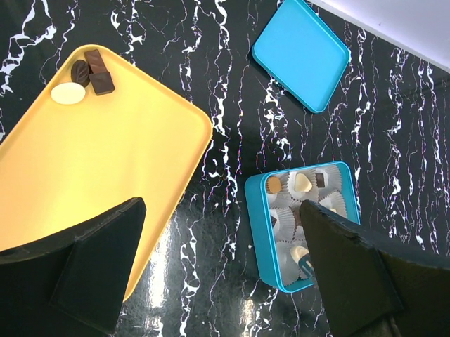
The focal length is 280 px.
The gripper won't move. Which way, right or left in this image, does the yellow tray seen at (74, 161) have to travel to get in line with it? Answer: Right
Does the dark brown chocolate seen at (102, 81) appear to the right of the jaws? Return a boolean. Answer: False
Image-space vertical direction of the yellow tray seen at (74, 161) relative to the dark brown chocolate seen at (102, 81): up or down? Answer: Down
